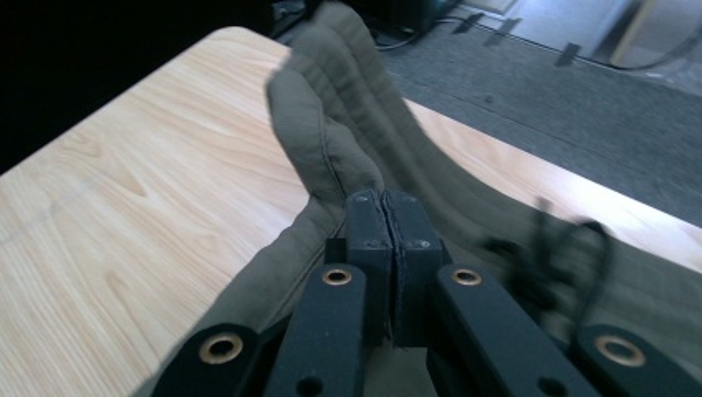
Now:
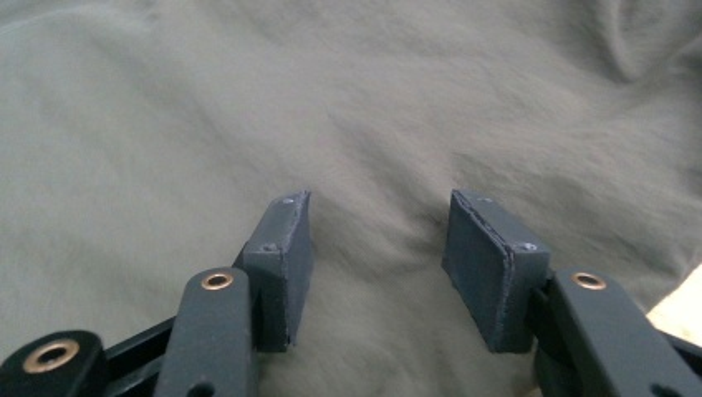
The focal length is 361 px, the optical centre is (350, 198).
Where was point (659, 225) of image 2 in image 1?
out of view
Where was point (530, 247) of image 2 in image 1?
moved
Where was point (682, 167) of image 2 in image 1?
out of view
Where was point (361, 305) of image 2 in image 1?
out of view
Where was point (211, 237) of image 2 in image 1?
out of view
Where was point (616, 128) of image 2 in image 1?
out of view
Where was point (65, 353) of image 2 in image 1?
on the gripper
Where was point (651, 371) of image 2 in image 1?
on the gripper
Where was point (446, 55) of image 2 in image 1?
out of view
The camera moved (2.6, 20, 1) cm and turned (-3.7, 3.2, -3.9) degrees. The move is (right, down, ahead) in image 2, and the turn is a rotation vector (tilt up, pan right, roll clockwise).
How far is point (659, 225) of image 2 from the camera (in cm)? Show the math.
Same point in image 1: out of view, so can't triangulate
Estimated depth ≈ 11.7 cm
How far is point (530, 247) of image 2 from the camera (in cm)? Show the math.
Same point in image 1: it moved, so can't triangulate
Estimated depth ≈ 7.5 cm
